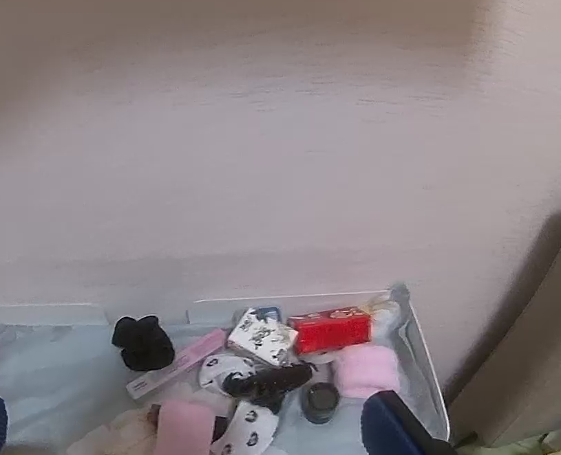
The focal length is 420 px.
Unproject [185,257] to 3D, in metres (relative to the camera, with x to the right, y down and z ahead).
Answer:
(-0.098, 0.031, 0.424)

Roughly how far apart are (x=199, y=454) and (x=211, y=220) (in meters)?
0.22

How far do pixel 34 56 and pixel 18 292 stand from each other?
29.3 cm

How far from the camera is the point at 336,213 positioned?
1.357ft

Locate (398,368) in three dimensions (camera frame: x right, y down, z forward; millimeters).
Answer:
(138, 152, 436)

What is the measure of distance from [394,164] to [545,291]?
284mm

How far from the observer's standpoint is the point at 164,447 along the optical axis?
1.087 ft

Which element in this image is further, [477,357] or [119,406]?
[477,357]

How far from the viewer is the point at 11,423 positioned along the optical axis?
0.35 metres

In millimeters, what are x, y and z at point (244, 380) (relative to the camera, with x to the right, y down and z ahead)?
(-30, 144, 375)

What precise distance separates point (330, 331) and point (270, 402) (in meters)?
0.10

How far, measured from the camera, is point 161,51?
0.29 m

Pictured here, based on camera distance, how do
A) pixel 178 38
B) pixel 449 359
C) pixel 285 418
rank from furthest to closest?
1. pixel 449 359
2. pixel 285 418
3. pixel 178 38

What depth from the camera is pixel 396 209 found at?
0.42 m

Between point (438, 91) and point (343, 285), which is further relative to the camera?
point (343, 285)

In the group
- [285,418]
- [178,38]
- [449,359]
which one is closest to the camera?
[178,38]

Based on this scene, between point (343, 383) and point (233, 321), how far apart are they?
147 millimetres

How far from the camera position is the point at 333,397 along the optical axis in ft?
1.30

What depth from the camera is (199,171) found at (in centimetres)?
36.5

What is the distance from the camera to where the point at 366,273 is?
470 mm

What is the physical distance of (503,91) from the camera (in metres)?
0.34

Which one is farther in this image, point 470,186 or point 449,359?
point 449,359

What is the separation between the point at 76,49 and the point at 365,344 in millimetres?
398
